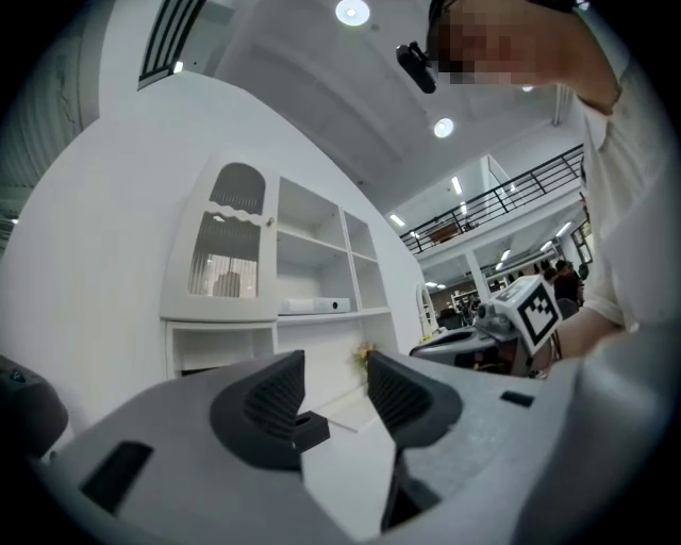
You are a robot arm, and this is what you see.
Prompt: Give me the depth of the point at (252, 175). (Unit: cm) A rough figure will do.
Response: 54 cm

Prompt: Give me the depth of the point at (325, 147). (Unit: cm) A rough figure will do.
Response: 398 cm

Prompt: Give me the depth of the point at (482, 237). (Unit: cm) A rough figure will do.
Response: 329 cm

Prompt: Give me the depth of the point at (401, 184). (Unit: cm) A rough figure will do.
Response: 498 cm

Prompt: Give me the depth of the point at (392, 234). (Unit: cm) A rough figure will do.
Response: 221 cm

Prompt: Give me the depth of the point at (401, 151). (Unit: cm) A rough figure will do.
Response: 420 cm

